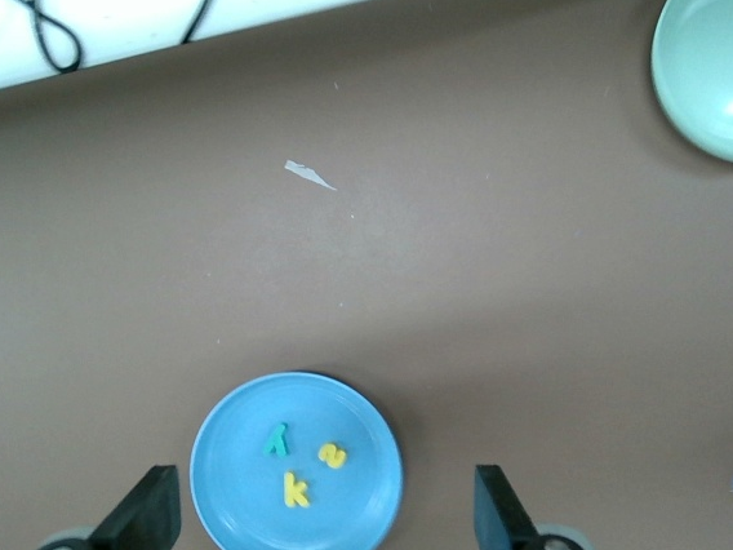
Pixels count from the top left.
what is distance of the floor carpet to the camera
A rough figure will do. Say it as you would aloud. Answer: Not in the image.
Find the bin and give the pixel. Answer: Not found.
How far off is the surface at x=360, y=189 from the surface at x=564, y=147? A rough figure will do. Say it as you would aloud. Answer: Twenty centimetres.
